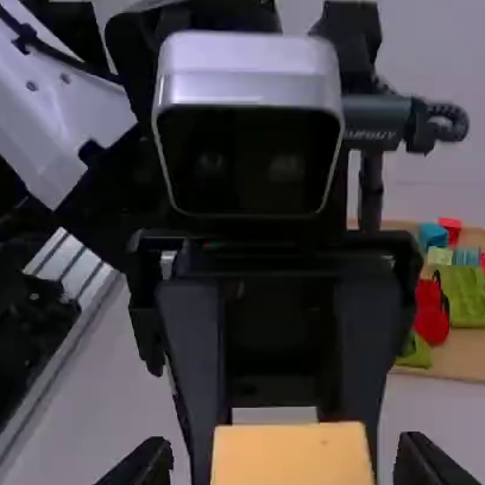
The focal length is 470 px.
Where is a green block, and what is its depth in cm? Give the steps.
Pixel: (415, 356)
Edge pixels: (411, 366), (425, 340)
Size in the image = √((425 - 411)² + (366 - 340)²) = 30 px
Physical size ≈ 3.4 cm
Distance = focal length × physical size / size in the image = 470 × 3.4 / 30 = 53.3 cm
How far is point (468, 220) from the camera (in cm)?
71.0
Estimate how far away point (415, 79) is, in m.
0.68
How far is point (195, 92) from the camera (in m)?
0.10
